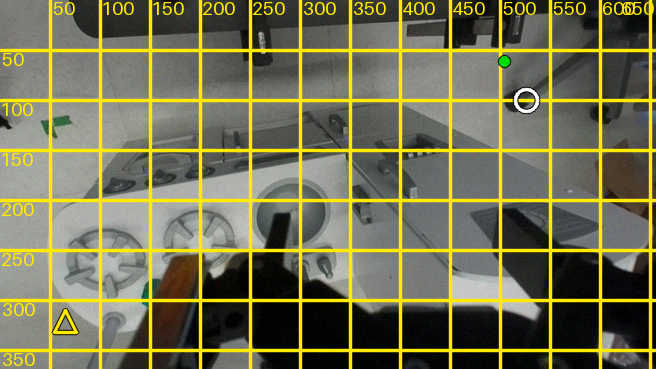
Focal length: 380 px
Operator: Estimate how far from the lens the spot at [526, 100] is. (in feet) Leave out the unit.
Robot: 4.2
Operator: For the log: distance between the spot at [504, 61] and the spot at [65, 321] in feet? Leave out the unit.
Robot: 5.6
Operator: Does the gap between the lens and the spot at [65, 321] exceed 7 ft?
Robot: No.
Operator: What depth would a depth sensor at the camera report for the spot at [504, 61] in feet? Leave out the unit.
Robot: 4.2
